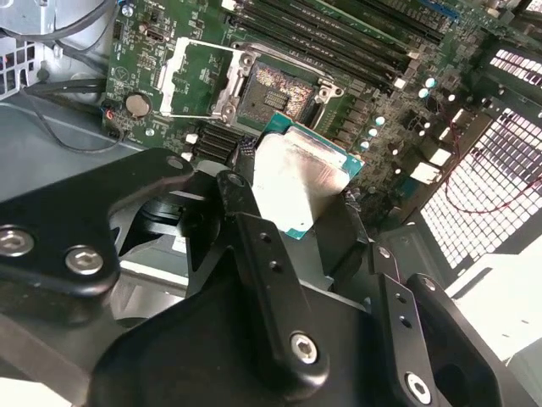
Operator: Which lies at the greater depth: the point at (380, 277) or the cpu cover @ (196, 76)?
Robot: cpu cover @ (196, 76)
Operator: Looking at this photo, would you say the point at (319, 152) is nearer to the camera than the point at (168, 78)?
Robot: Yep
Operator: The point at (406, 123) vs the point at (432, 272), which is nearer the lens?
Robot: point at (432, 272)
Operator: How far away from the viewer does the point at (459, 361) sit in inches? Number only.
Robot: 3.5
